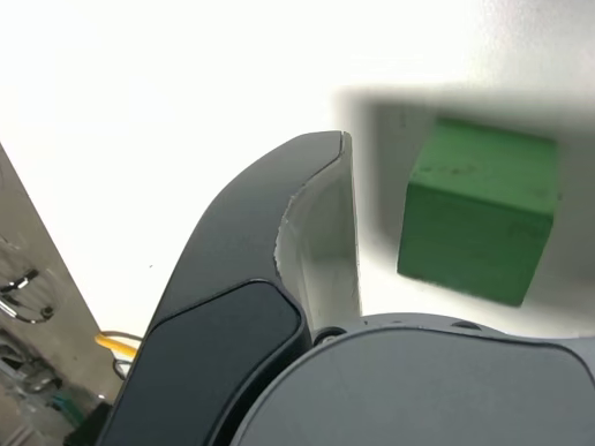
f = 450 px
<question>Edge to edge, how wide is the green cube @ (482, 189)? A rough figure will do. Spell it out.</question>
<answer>Four centimetres</answer>
